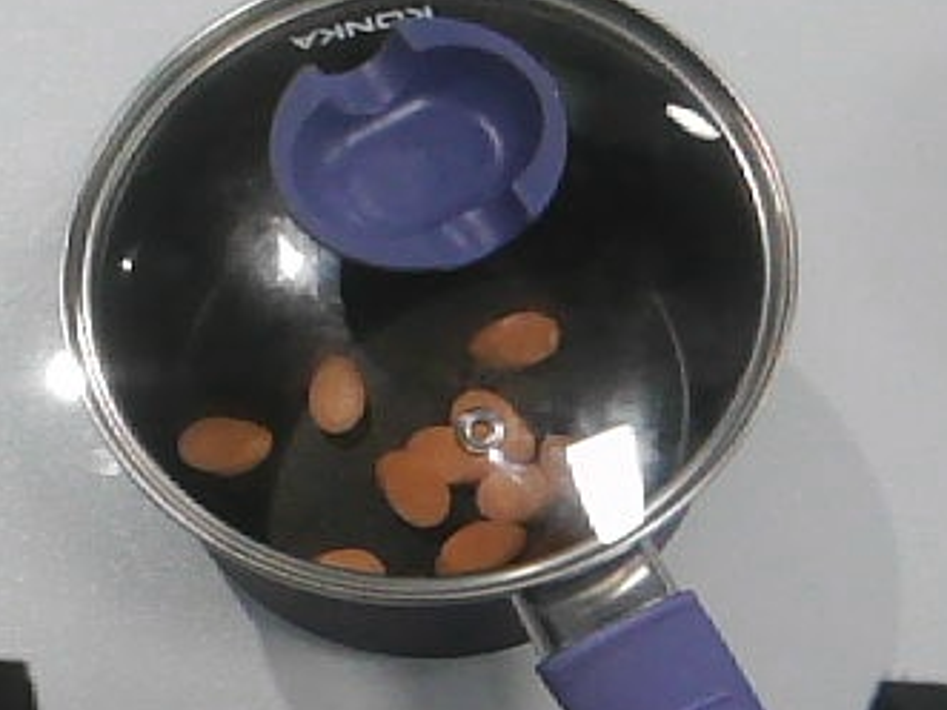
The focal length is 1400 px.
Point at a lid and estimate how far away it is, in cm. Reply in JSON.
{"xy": [430, 239], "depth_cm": 27.9}
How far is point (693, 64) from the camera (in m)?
0.343
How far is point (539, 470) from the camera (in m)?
0.391
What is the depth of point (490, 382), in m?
0.406
